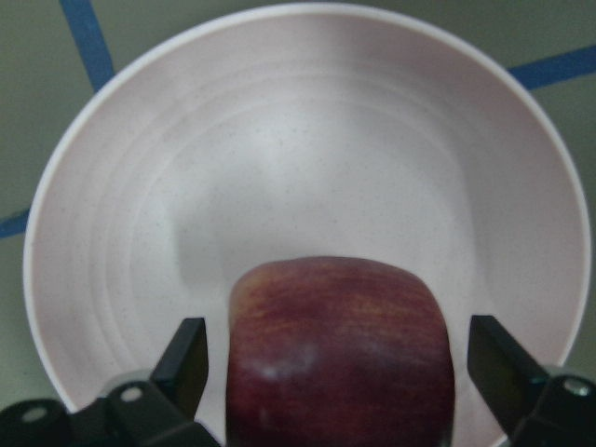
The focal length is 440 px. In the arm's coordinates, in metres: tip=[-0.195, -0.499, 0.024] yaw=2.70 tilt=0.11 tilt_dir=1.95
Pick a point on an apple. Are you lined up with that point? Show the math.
Apple: at (340, 358)
Spot straight below the gripper: (336, 327)
Gap right in the picture ≈ -0.004 m
Gap up in the picture ≈ 0.014 m, ignoring height (the point only appears below the landing spot because of the viewpoint)
Picture right, in the arm's axes = (cos(yaw), sin(yaw)) = (cos(2.70), sin(2.70)) = (-0.904, 0.427)
Picture up, in the arm's axes = (-sin(yaw), cos(yaw)) = (-0.427, -0.904)
Move = gap right · picture right + gap up · picture up = -0.004 · (-0.904, 0.427) + 0.014 · (-0.427, -0.904) = (-0.002, -0.014) m
Target = tip + move = (-0.195, -0.499) + (-0.002, -0.014) = (-0.197, -0.513) m
Distance to move = √((-0.002)² + (-0.014)²) = 0.014 m
Lined up (within 0.02 m)? 0.014 < 0.02, so yes
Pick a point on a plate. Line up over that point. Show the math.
Plate: at (291, 130)
Spot straight below the gripper: (336, 327)
Gap right in the picture ≈ -0.015 m
Gap up in the picture ≈ 0.069 m
Picture right, in the arm's axes = (cos(yaw), sin(yaw)) = (cos(2.70), sin(2.70)) = (-0.904, 0.427)
Picture up, in the arm's axes = (-sin(yaw), cos(yaw)) = (-0.427, -0.904)
Move = gap right · picture right + gap up · picture up = -0.015 · (-0.904, 0.427) + 0.069 · (-0.427, -0.904) = (-0.016, -0.069) m
Target = tip + move = (-0.195, -0.499) + (-0.016, -0.069) = (-0.211, -0.568) m
Distance to move = √((-0.016)² + (-0.069)²) = 0.071 m
Lined up before moving (within 0.02 m)? 0.071 ≥ 0.02, so no
